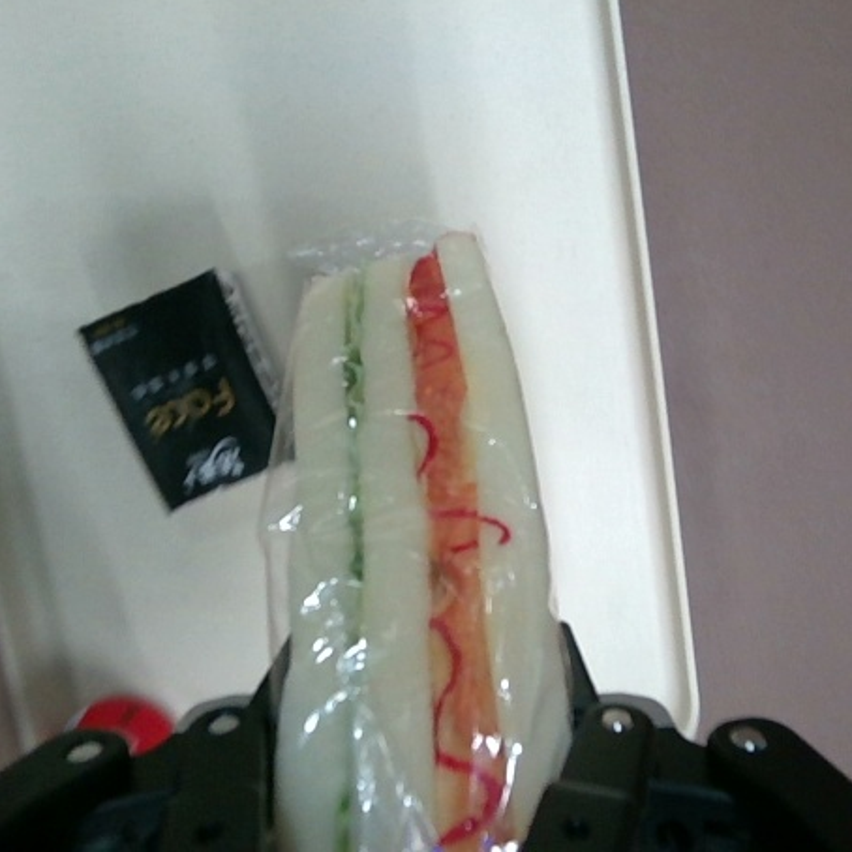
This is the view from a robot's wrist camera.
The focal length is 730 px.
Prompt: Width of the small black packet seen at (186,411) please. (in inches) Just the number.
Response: 2.1

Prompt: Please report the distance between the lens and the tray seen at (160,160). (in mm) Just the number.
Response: 269

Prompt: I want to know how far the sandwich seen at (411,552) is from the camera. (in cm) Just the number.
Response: 13.1

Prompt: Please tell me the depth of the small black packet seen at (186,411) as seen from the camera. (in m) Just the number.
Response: 0.254

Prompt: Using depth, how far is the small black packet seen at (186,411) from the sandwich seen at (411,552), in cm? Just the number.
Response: 15.5

